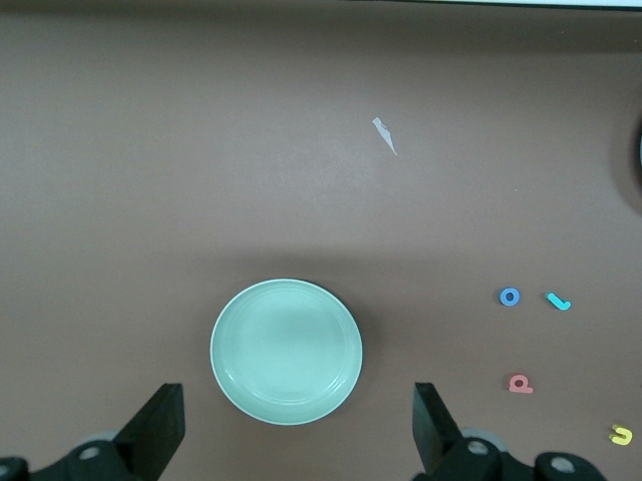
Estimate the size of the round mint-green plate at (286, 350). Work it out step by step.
True span ≈ 19.6 cm
Edges: (211, 351), (361, 351)
Span in the image = 361 - 211 = 150 px
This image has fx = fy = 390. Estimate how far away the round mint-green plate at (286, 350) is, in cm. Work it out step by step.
Distance from the camera = focal length · true span / span in the image = 390 · 19.6 / 150 = 51.0 cm
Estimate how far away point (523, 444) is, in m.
0.535
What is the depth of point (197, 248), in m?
0.516
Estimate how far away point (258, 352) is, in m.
0.524
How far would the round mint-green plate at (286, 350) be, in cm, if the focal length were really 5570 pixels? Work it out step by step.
Distance from the camera = focal length · true span / span in the image = 5570 · 19.6 / 150 = 727.8 cm
